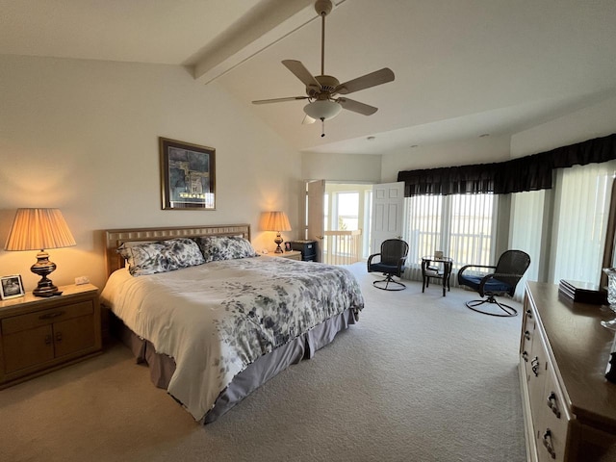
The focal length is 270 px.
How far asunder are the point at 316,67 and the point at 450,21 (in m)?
1.43

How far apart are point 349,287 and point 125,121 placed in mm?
3225

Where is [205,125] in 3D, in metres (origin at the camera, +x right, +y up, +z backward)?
(-1.50, 1.54, -3.92)

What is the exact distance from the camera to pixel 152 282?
2.47 metres

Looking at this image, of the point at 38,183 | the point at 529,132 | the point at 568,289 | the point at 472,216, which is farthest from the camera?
the point at 472,216

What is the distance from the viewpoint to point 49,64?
2.59 m

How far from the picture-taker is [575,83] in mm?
2619

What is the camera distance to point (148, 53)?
9.85 feet

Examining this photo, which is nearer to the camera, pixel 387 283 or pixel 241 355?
pixel 241 355

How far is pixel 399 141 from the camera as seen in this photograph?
4758mm

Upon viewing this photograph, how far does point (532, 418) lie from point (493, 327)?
1.94 meters

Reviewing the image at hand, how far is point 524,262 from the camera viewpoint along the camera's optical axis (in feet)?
12.0

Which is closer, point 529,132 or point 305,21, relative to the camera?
point 305,21

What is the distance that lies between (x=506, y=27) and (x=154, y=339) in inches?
151

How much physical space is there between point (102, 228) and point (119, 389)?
1.78 meters

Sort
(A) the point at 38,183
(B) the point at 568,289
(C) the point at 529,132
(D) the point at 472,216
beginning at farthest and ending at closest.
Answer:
(D) the point at 472,216, (C) the point at 529,132, (A) the point at 38,183, (B) the point at 568,289

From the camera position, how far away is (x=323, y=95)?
2064 mm

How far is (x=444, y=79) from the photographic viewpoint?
2945mm

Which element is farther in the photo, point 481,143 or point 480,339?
point 481,143

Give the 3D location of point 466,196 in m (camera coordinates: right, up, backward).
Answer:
(2.83, 0.61, -4.80)

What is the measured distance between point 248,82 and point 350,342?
3.68 m

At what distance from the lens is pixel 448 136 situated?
4.40 metres

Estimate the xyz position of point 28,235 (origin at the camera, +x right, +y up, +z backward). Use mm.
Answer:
(-2314, -36, -2221)
